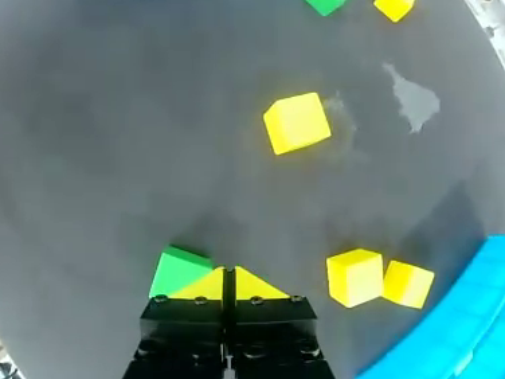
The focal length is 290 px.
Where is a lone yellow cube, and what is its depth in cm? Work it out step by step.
Position in the image: (297, 121)
Opposite edges: (287, 97), (304, 146)
Size in the image = √((304 − 287)² + (146 − 97)²) = 52 px
Physical size ≈ 3.2 cm
Depth = focal length × physical size ÷ size in the image = 290 × 3.2 ÷ 52 = 17.8 cm
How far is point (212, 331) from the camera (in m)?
0.071
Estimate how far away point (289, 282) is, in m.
0.182
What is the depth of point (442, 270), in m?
0.200
